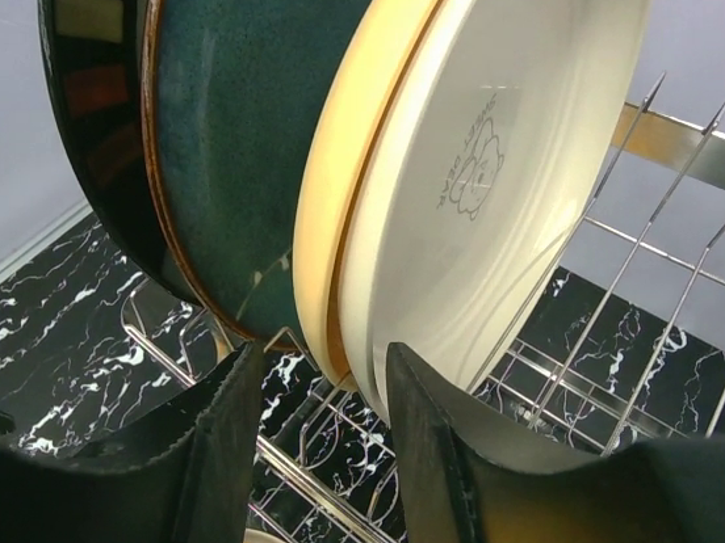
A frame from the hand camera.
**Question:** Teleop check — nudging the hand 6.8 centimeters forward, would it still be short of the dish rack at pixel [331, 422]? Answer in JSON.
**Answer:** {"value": true}

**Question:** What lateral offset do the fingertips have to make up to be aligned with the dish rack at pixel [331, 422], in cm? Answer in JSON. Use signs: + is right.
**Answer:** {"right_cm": 0.5}

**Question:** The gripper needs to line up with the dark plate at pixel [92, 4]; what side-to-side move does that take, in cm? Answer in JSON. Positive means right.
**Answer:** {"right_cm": -6.2}

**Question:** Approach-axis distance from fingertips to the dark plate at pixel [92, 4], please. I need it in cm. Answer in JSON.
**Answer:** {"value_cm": 6.6}

